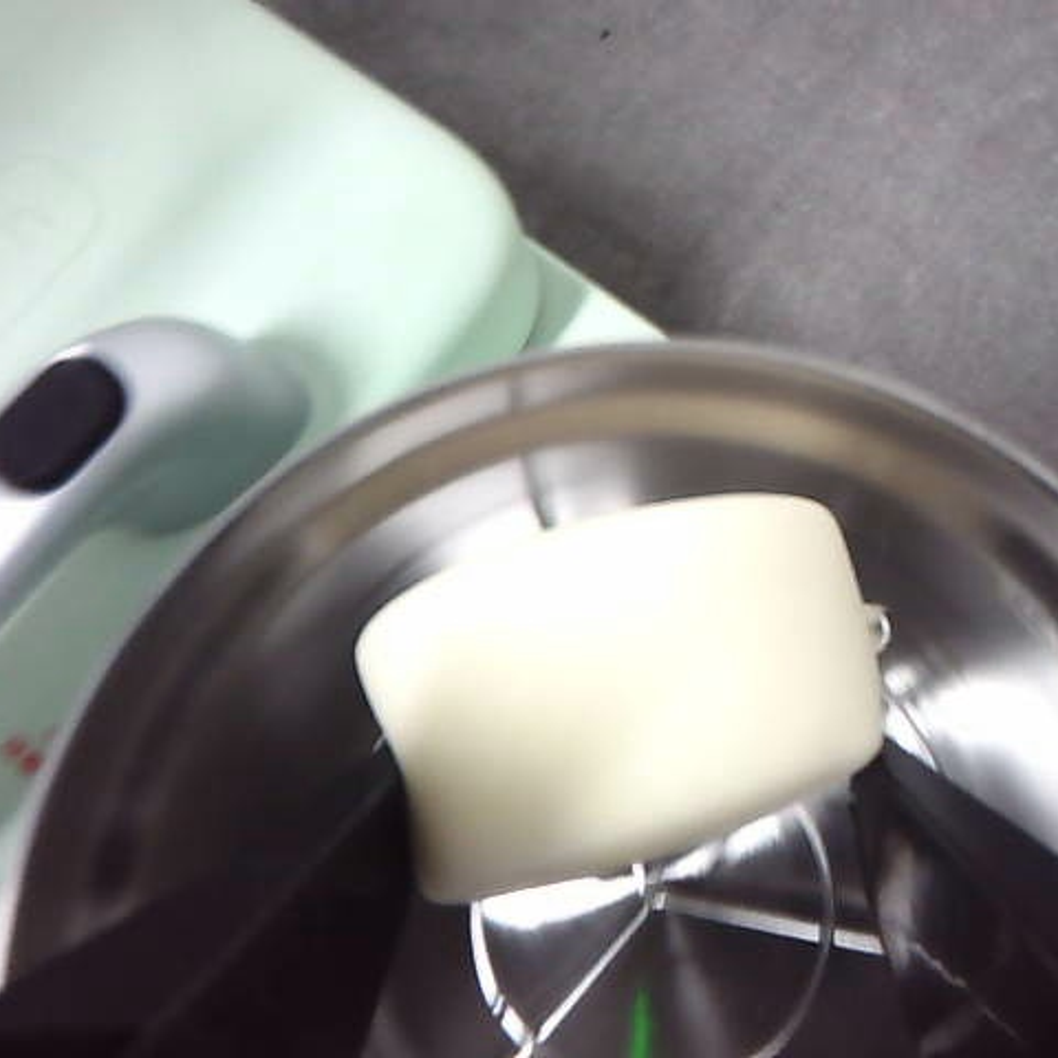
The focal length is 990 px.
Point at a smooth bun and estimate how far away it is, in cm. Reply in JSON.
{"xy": [629, 686], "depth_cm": 9.5}
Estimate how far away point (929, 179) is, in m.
0.288
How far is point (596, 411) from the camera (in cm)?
13.4
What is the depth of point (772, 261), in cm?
28.4
